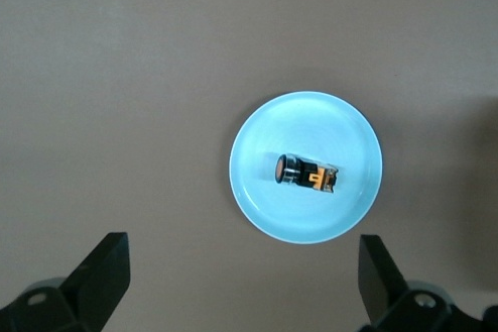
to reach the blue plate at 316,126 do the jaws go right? Yes
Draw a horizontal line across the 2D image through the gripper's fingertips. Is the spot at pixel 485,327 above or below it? Below
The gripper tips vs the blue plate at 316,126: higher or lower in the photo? Lower
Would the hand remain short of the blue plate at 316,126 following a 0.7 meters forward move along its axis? No
